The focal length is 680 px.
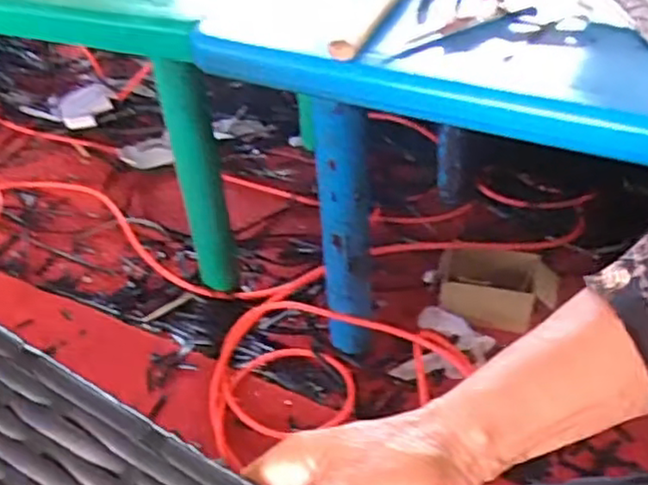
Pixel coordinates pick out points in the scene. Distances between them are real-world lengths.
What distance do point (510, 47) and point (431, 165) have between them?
0.787 metres

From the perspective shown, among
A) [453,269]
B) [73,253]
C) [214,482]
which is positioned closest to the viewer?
[214,482]

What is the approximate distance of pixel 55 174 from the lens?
143.3 cm

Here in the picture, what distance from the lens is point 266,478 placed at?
30.6 centimetres

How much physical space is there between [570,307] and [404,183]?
1.065 m

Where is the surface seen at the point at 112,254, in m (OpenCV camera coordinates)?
(-0.381, 0.021, 1.209)

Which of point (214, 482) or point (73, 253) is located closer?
point (214, 482)

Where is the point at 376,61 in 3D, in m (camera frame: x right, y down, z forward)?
(0.044, -0.156, 0.604)

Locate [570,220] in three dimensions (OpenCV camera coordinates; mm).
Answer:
(430, -37, 1236)

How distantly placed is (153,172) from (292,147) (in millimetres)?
298

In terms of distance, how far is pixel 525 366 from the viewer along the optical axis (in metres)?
0.307

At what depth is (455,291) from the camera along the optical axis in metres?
1.009

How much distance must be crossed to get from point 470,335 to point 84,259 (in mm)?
683

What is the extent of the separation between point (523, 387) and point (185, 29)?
554 millimetres

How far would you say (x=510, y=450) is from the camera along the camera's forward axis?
0.303 metres

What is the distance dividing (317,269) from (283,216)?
0.243 metres

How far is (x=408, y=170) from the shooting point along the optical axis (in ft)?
4.552

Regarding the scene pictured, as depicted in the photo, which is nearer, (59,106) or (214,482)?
(214,482)

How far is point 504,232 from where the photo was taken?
1248 millimetres

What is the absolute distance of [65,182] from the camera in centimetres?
140.5

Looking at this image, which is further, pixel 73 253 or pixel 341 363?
pixel 73 253

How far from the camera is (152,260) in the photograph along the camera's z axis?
1.157 m

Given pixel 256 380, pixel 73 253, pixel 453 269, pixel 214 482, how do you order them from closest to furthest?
pixel 214 482 < pixel 256 380 < pixel 453 269 < pixel 73 253
